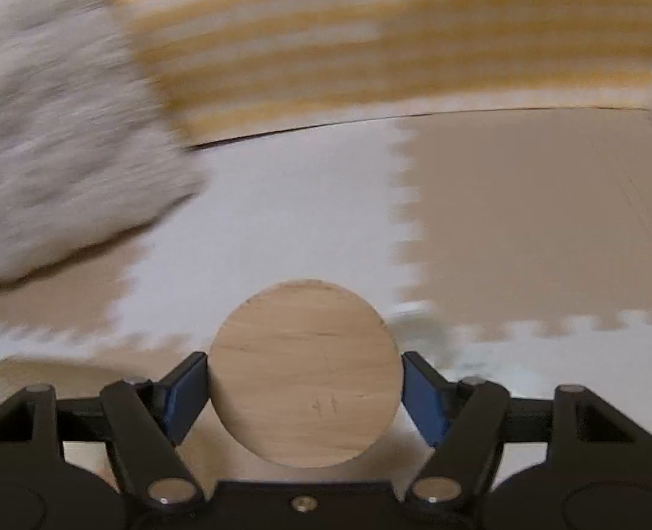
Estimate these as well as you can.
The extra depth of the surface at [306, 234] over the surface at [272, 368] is 30.6 cm.
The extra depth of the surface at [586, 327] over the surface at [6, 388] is 5.0 cm.
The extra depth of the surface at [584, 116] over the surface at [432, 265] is 6.6 cm.
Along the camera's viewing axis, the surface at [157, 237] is 48.9 cm out.
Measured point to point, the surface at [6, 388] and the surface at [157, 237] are 26.4 cm apart.
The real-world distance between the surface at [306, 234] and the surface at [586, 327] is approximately 26.9 cm.
